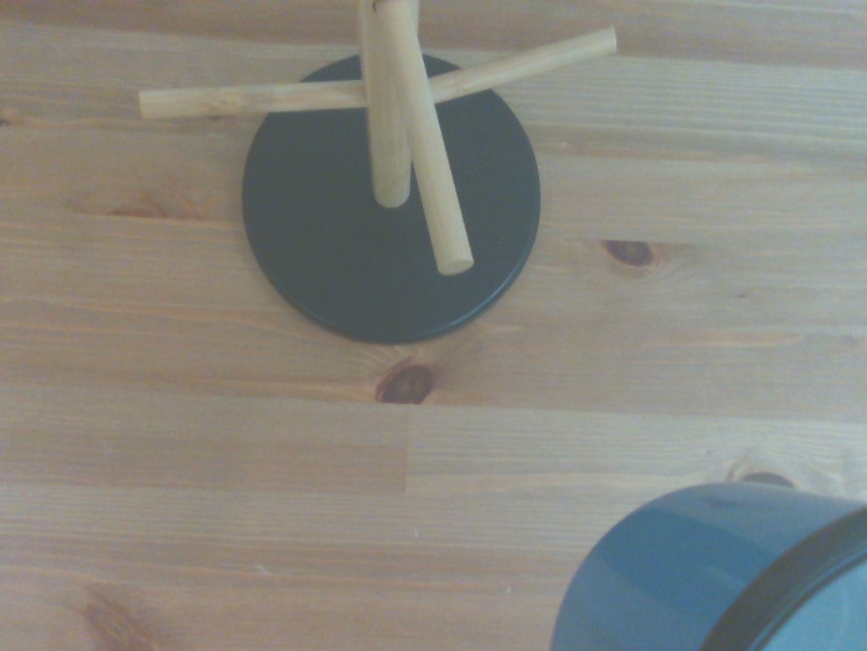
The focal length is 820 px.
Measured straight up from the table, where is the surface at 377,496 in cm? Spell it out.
zero centimetres
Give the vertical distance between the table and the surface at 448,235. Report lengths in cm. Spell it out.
twenty-two centimetres
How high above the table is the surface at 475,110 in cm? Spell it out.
two centimetres
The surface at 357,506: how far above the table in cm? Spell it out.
zero centimetres
